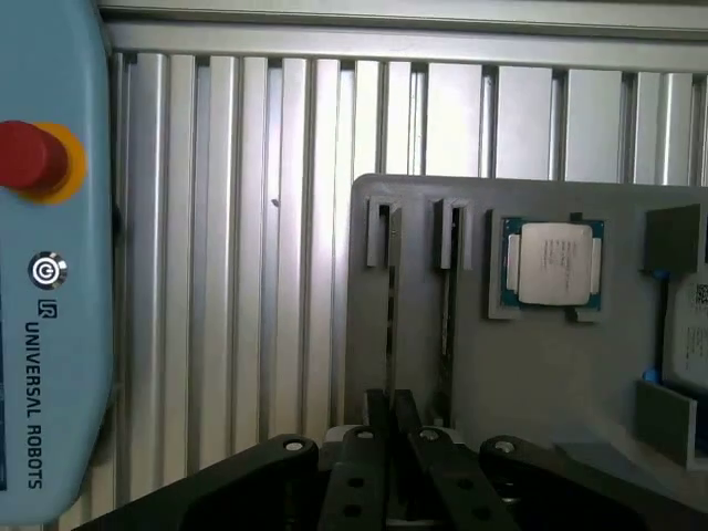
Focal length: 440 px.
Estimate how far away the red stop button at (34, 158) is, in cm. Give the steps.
Actual size ≈ 2.7 cm
Opposite edges: (34, 125), (34, 190)
Size in pixels = 190 - 125 = 65 px
Distance from the camera = focal length * actual size / size in pixels = 440 * 2.7 / 65 = 18.3 cm
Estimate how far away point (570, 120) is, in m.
0.24
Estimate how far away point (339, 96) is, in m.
0.24
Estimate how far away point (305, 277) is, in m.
0.24
